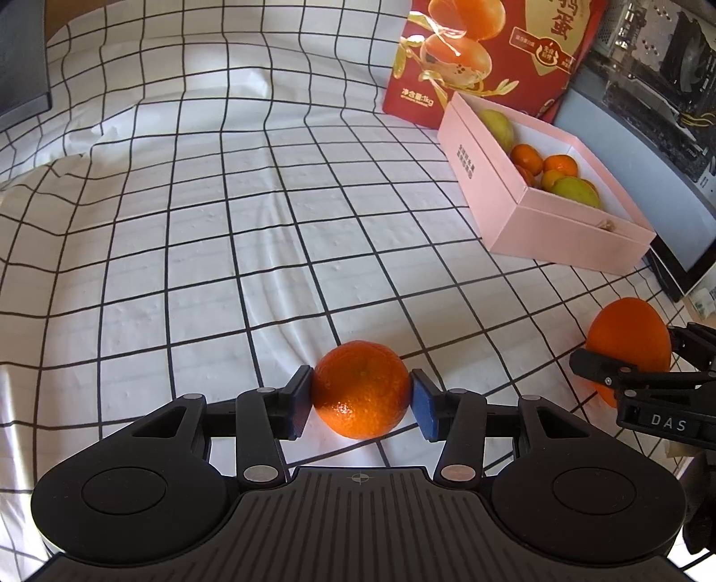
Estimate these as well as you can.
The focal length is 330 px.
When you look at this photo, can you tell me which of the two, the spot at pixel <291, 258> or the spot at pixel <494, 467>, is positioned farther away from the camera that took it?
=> spot at pixel <291, 258>
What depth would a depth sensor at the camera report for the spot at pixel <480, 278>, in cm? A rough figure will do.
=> 24
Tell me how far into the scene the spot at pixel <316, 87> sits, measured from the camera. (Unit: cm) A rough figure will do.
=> 33
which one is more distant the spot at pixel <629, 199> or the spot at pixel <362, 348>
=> spot at pixel <629, 199>
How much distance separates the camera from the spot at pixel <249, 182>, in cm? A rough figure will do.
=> 26
